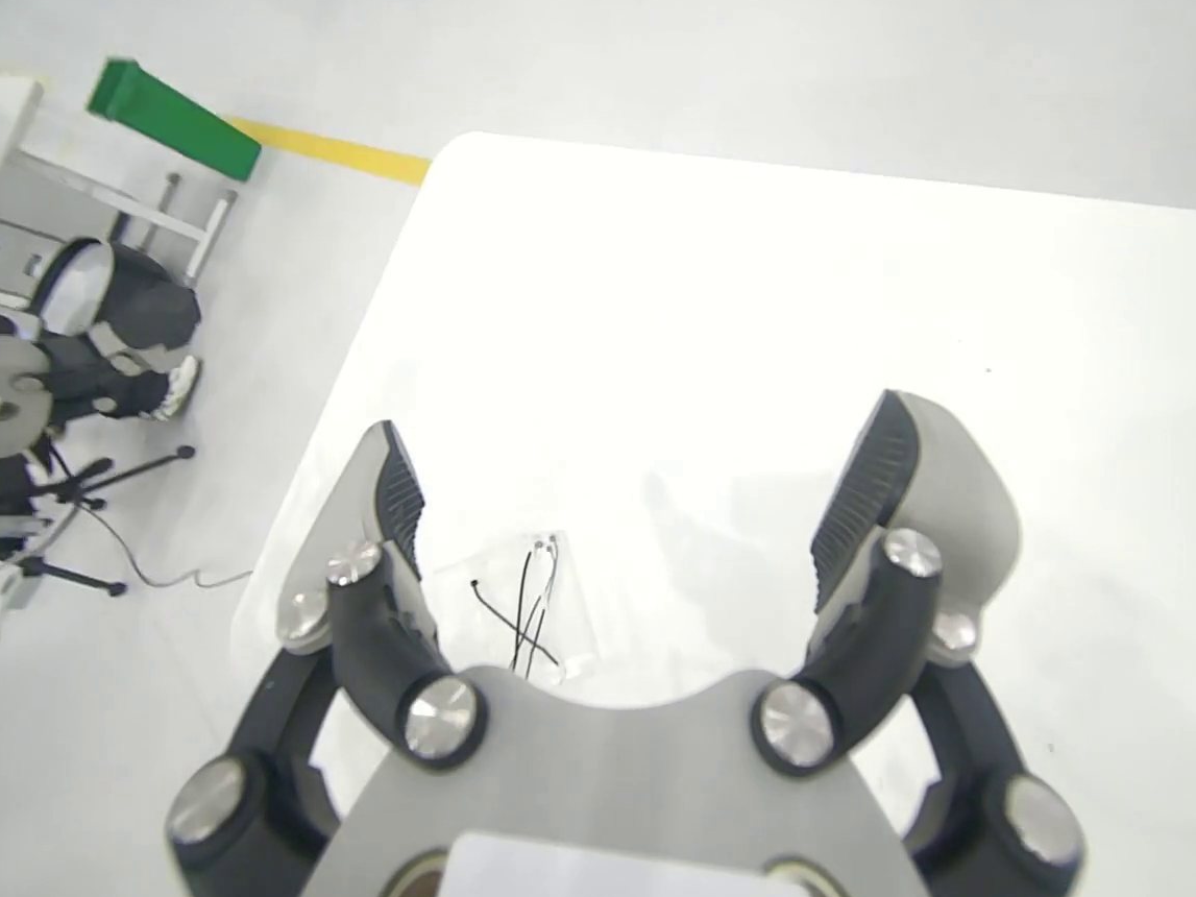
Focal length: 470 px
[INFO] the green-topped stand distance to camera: 1.84 m
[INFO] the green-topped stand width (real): 0.21 m
